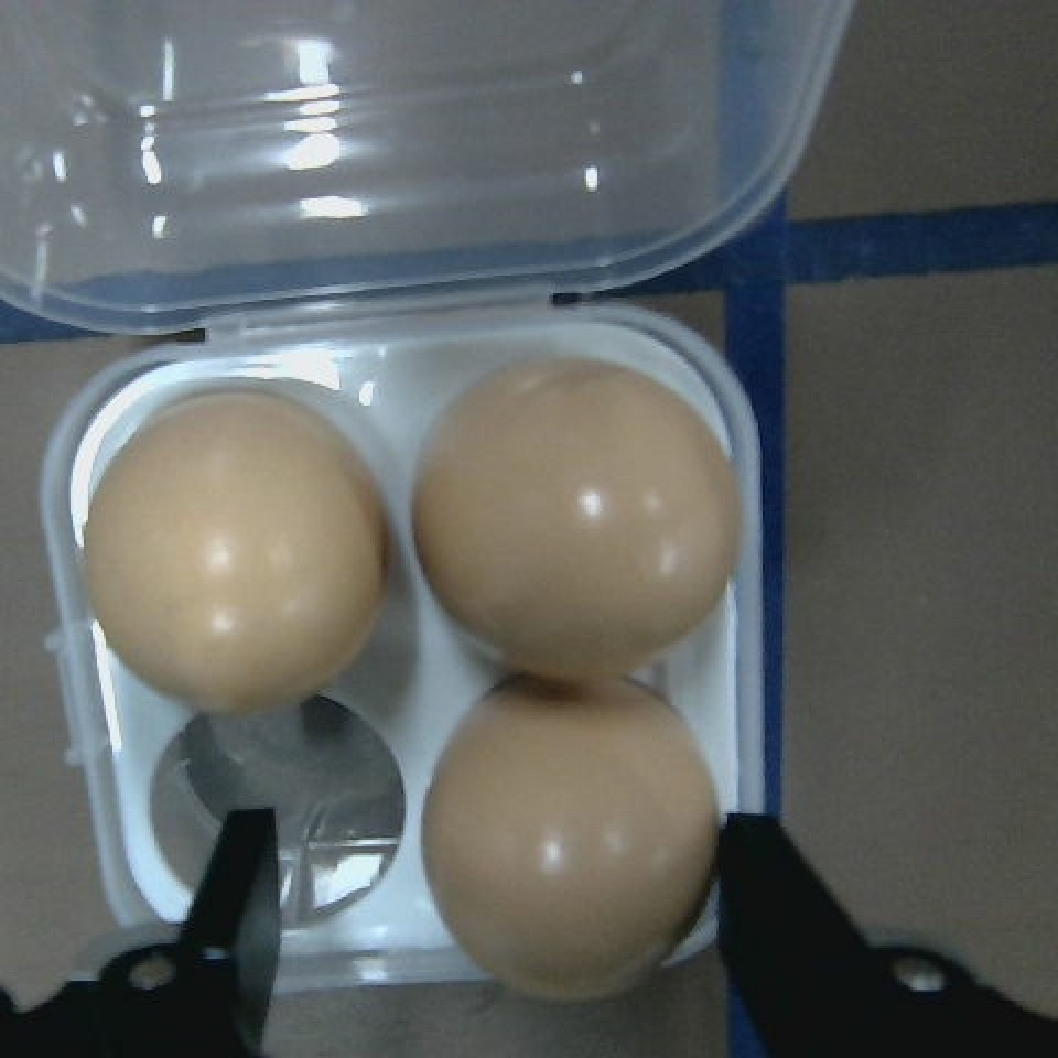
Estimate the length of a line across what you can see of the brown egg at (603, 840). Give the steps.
True span ≈ 4.0 cm
Edges: (423, 832), (714, 845)
Span in the image = √((714 - 423)² + (845 - 832)²) = 291 px
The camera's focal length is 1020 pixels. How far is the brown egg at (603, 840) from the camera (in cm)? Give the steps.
Depth = focal length × true span / span in the image = 1020 × 4.0 / 291 = 14.0 cm
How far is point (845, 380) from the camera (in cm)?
17.6
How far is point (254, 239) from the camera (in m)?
0.173
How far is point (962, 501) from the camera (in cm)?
17.9
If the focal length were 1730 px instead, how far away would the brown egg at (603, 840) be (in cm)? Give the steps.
Depth = focal length × true span / span in the image = 1730 × 4.0 / 291 = 23.8 cm
